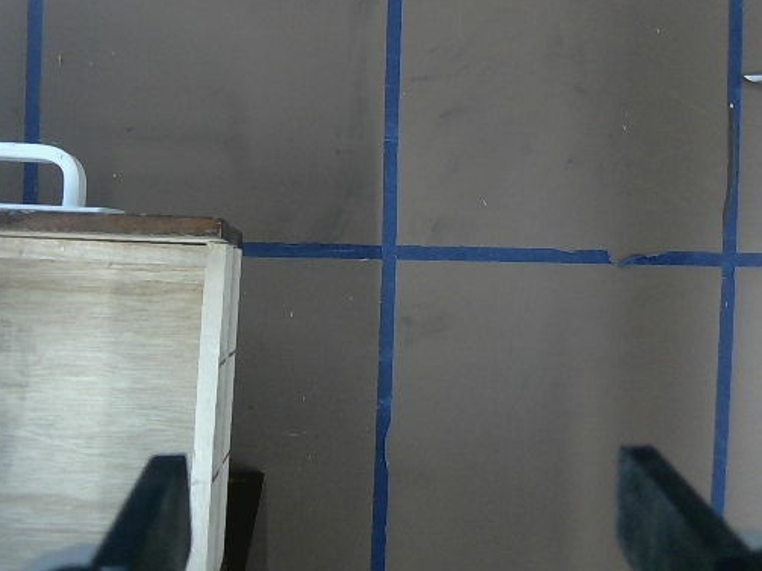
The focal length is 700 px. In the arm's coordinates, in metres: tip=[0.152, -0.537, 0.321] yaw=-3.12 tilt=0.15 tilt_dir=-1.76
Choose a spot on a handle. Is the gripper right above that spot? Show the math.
Handle: pixel (47, 153)
Where the gripper would land: (351, 308)
Offset right in the image ≈ -0.152 m
Offset up in the image ≈ 0.095 m
Image right, in the arm's axes = (cos(yaw), sin(yaw)) = (cos(-3.12), sin(-3.12)) = (-1.000, -0.022)
Image up, in the arm's axes = (-sin(yaw), cos(yaw)) = (0.022, -1.000)
Move = offset right · image right + offset up · image up = -0.152 · (-1.000, -0.022) + 0.095 · (0.022, -1.000) = (0.154, -0.092) m
Goal = tip + move = (0.152, -0.537) + (0.154, -0.092) = (0.306, -0.629) m
Distance to move = √(0.154² + (-0.092)²) = 0.179 m
Lined up (within 0.02 m)? 0.179 ≥ 0.02, so no
